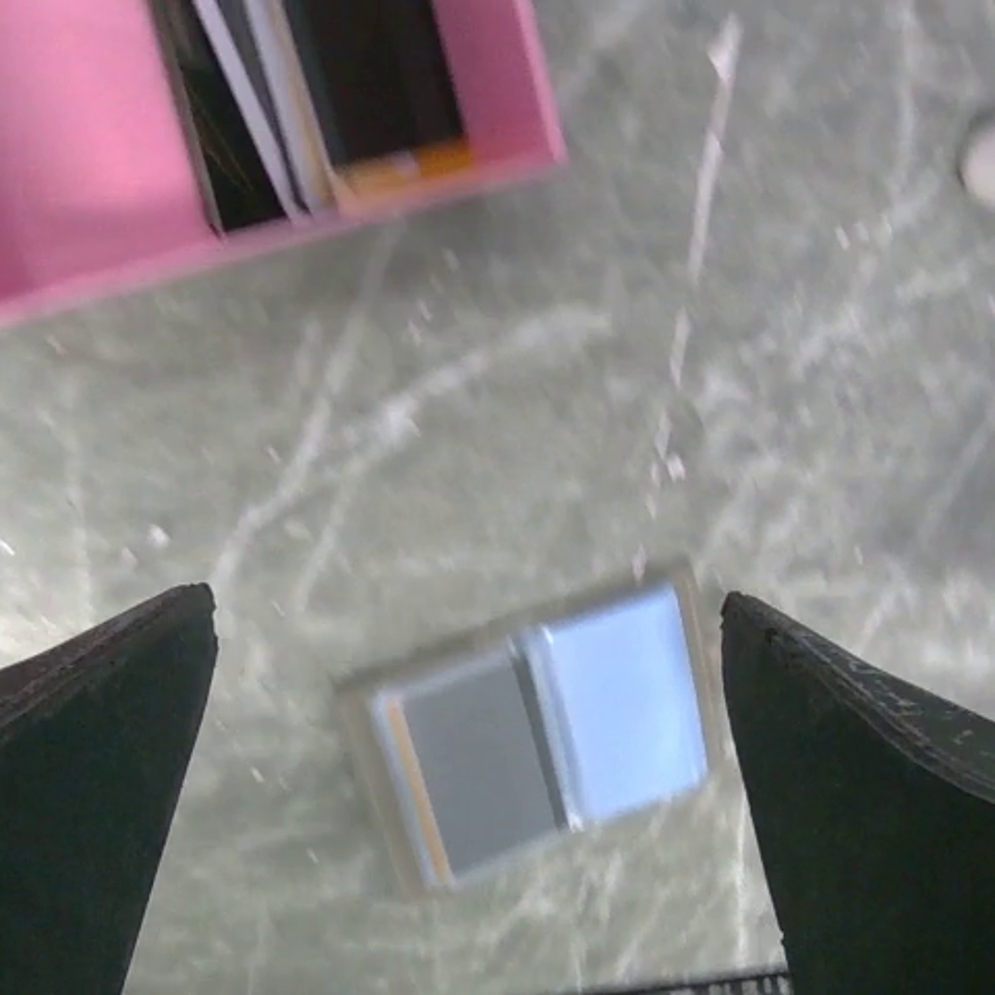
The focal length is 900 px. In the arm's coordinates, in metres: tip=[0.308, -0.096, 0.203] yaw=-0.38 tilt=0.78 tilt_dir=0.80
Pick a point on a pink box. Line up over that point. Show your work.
Pink box: at (11, 88)
Spot straight below the gripper: (300, 463)
Gap right in the picture ≈ -0.085 m
Gap up in the picture ≈ 0.119 m
Picture right, in the arm's axes = (cos(yaw), sin(yaw)) = (cos(-0.38), sin(-0.38)) = (0.929, -0.371)
Picture up, in the arm's axes = (-sin(yaw), cos(yaw)) = (0.371, 0.929)
Move = gap right × picture right + gap up × picture up = -0.085 × (0.929, -0.371) + 0.119 × (0.371, 0.929) = (-0.035, 0.142) m
Goal = tip + move = (0.308, -0.096) + (-0.035, 0.142) = (0.273, 0.046) m
Distance to move = √((-0.035)² + 0.142²) = 0.146 m
Lined up before the move (within 0.02 m)? 0.146 ≥ 0.02, so no
